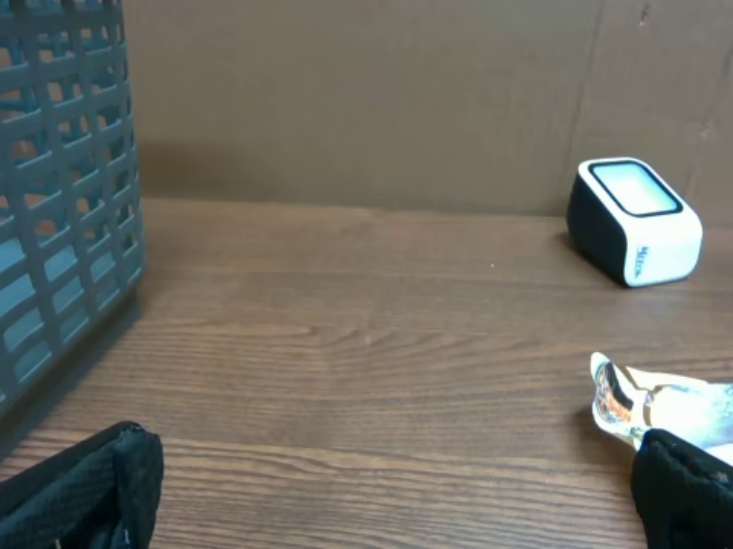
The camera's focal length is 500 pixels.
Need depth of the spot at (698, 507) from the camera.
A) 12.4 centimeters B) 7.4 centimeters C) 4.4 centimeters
B)
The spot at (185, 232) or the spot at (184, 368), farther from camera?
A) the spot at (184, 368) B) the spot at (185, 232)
B)
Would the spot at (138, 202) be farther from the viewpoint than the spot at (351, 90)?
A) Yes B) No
B)
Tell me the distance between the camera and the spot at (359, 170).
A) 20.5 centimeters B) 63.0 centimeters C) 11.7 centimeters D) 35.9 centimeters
B)
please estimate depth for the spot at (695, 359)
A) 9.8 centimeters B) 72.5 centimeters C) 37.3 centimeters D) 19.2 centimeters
C)
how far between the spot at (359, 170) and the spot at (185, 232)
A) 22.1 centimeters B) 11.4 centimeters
A)
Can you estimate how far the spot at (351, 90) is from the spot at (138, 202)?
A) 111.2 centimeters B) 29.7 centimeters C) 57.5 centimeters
B)
